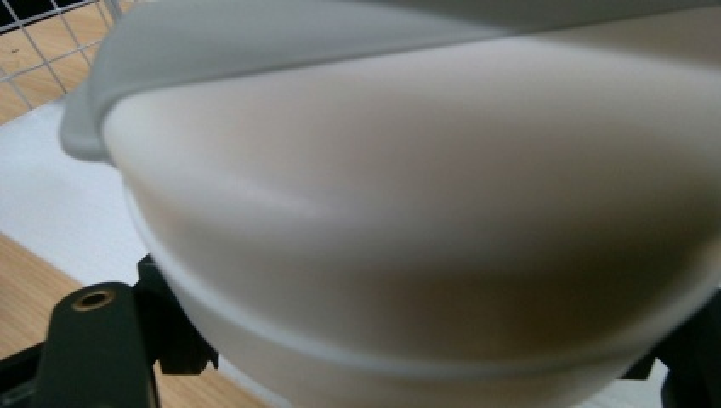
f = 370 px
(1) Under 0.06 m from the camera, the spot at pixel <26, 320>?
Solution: nope
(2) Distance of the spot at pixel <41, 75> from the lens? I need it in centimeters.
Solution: It's 31.2 cm away.
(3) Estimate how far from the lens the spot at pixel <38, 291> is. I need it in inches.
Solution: Depth: 6.7 in.
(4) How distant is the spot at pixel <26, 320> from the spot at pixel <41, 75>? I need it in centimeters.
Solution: Around 25.3 cm.
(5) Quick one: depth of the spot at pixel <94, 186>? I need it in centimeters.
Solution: Roughly 19.6 cm from the viewpoint.
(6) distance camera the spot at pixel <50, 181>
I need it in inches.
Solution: 7.9 in, roughly.
